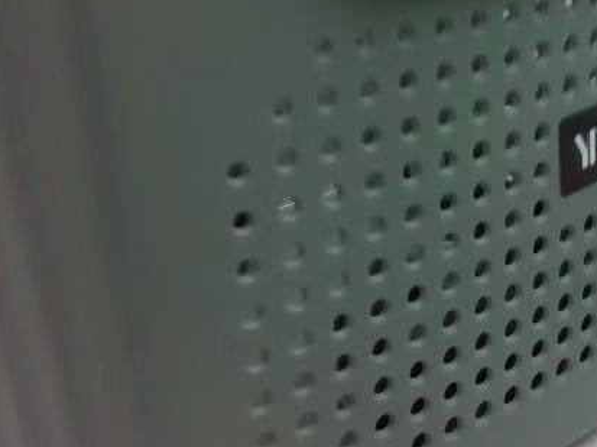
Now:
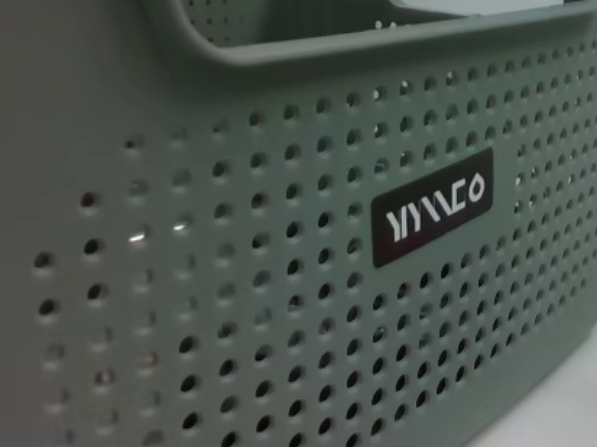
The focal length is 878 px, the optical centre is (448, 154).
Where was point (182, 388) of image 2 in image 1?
[372, 312]
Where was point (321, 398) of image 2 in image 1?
[507, 332]
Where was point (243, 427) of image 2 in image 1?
[430, 357]
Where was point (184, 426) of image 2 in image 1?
[373, 351]
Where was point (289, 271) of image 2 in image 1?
[475, 194]
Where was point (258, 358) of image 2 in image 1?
[444, 285]
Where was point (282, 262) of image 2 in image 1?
[468, 184]
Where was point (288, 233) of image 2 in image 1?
[474, 153]
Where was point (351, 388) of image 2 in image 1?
[537, 324]
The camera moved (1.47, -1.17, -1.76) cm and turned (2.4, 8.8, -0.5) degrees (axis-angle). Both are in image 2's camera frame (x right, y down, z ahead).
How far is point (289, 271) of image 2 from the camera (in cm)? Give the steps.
In image 1: (475, 194)
Lens distortion: small
Without the rotation = (475, 194) rotated by (-2.4, -8.8, 0.5) degrees = (339, 231)
Disparity in x = 339 − 289 = 50 px
Pixels from centre = 339 − 448 = -109 px
Depth = (focal length × move right − pixels from centre × move ahead) ÷ disparity = (878 × 1.47 − (-109) × (-1.76)) ÷ 50 = (1290.66 − 191.84) ÷ 50 = 1098.82 ÷ 50 = 22.0 cm
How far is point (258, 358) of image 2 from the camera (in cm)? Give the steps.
In image 1: (444, 285)
Lens distortion: small
Without the rotation = (444, 285) rotated by (-2.4, -8.8, 0.5) degrees = (306, 324)
Disparity in x = 306 − 258 = 48 px
Pixels from centre = 306 − 448 = -142 px
Depth = (focal length × move right − pixels from centre × move ahead) ÷ disparity = (878 × 1.47 − (-142) × (-1.76)) ÷ 48 = (1290.66 − 249.92) ÷ 48 = 1040.74 ÷ 48 = 21.7 cm
